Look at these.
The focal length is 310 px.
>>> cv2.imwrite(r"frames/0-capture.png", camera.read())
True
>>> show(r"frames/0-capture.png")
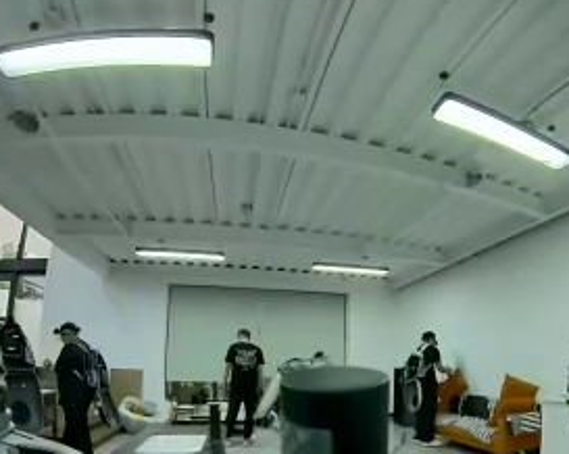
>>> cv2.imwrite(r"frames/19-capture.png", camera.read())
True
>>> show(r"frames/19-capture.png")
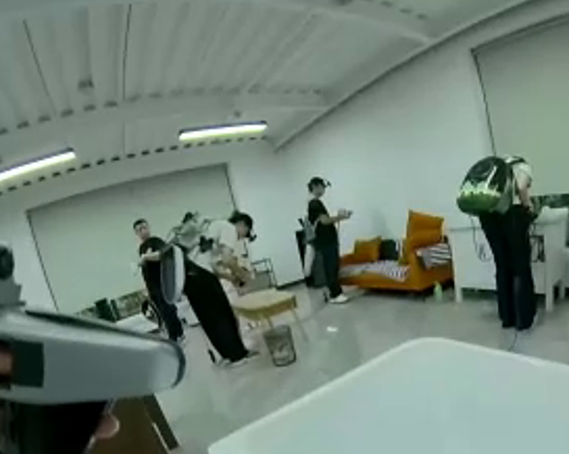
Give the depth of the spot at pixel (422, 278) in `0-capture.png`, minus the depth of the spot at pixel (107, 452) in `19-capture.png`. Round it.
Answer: 14 ft
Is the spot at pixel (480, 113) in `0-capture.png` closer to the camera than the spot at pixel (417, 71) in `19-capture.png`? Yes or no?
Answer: yes
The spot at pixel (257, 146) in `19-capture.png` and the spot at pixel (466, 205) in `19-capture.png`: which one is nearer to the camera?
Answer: the spot at pixel (466, 205) in `19-capture.png`
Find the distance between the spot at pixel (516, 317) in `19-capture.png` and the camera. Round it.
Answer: 6 ft
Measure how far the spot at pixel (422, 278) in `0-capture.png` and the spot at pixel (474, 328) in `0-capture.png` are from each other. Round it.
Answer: 5 ft
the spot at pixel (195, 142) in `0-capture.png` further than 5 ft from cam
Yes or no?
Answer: yes
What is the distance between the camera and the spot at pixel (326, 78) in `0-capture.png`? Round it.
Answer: 7 ft
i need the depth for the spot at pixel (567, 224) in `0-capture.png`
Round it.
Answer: 9 ft
